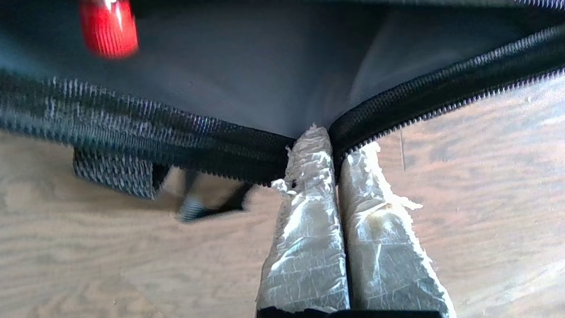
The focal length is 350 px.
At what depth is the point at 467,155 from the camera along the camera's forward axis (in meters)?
0.362

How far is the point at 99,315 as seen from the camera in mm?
405

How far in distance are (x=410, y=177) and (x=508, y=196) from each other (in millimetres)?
164

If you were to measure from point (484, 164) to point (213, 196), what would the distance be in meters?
0.296

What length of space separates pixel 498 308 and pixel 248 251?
0.536 m

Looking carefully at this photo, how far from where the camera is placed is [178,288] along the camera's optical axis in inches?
15.85

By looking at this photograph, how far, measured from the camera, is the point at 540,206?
45.2cm

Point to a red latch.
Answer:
[107,18]

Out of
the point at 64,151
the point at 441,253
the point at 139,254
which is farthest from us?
the point at 441,253

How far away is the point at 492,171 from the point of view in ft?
1.265

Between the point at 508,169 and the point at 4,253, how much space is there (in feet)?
1.719

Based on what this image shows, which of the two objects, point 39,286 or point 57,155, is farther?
point 39,286

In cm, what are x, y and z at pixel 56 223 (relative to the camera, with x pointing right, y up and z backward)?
(-19.7, -5.6, -31.4)

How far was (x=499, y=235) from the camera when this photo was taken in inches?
18.66

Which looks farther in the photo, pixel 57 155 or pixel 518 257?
pixel 518 257

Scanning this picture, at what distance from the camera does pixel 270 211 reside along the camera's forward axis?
355 millimetres

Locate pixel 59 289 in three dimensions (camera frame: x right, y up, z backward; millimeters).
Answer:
(-228, -134, -367)

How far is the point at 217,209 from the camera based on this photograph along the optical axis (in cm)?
34.0
